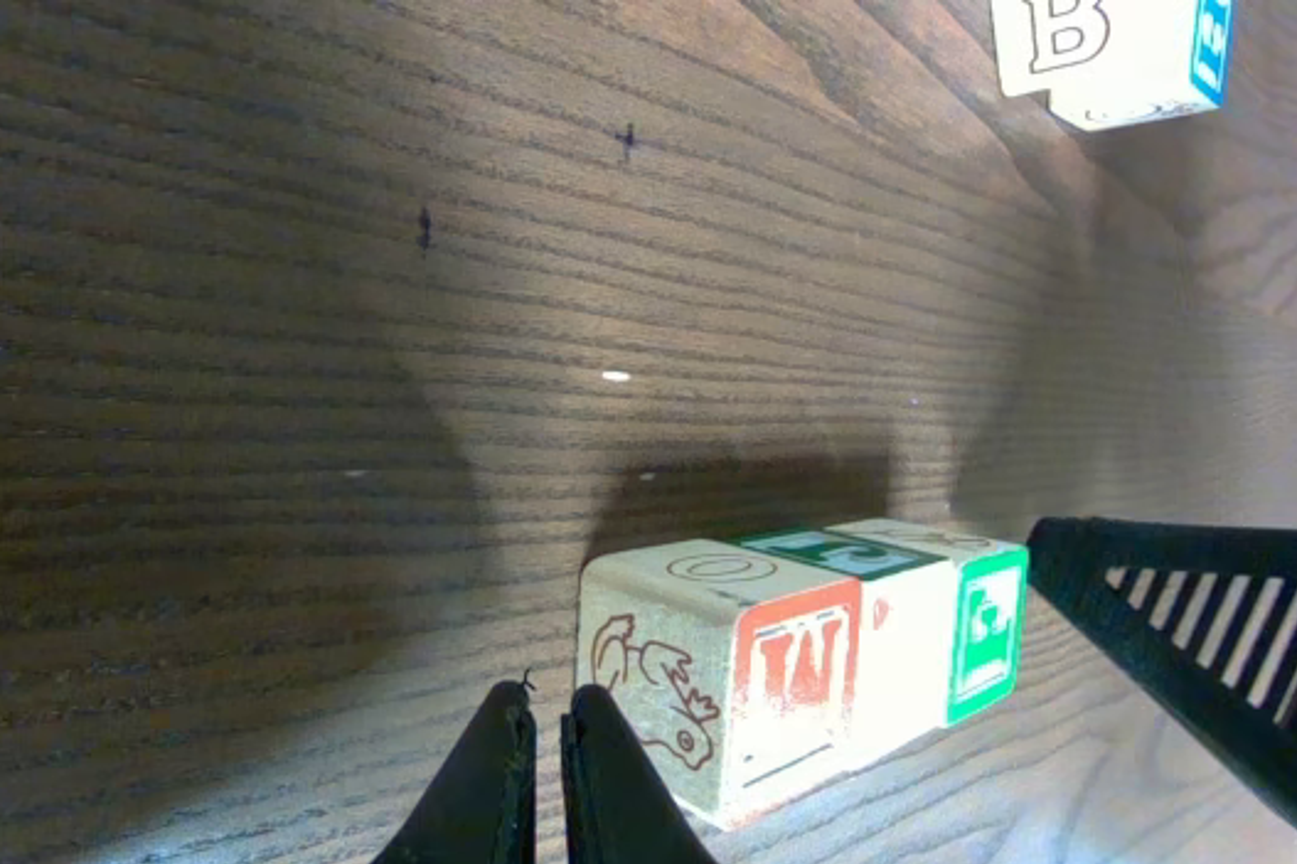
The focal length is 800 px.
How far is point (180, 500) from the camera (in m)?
0.086
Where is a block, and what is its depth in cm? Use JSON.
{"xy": [722, 626], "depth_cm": 10.1}
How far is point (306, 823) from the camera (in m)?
0.099
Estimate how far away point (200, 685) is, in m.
0.089
